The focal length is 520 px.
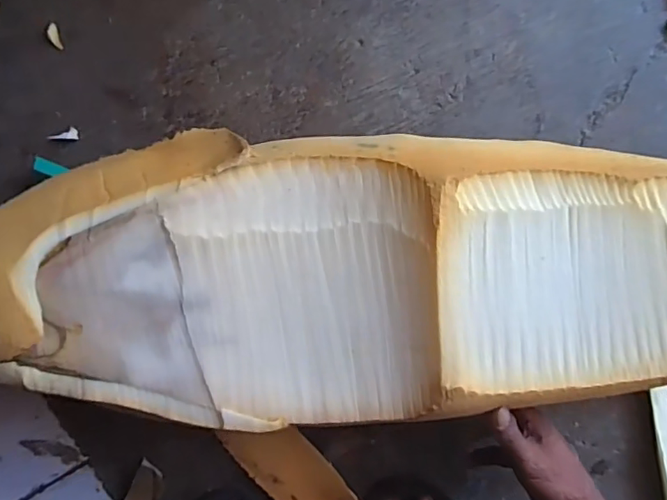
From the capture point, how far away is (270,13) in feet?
1.760

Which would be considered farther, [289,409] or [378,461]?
[378,461]

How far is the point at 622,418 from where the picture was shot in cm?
57.2

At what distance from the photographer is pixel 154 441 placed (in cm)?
56.8

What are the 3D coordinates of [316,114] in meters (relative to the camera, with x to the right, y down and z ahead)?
(-0.017, -0.141, 0.546)

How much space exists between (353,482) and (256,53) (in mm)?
470

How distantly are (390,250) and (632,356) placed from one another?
0.223m

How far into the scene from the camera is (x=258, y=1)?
536mm

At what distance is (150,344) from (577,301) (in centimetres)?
36.1

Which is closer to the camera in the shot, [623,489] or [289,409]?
[289,409]

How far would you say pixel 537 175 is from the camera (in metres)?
0.424

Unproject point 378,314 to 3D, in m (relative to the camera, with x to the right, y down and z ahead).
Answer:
(0.039, 0.056, 0.448)

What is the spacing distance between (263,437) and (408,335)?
23.3 cm

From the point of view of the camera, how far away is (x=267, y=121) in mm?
546

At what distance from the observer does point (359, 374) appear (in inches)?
17.89

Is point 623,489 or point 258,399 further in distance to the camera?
point 623,489

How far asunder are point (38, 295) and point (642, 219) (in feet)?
1.615

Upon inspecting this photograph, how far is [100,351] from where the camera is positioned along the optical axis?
1.416 feet

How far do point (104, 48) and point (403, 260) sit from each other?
1.226 feet

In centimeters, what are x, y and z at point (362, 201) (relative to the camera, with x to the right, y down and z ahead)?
(2.5, -4.1, 44.3)

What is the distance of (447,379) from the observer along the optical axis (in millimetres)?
427
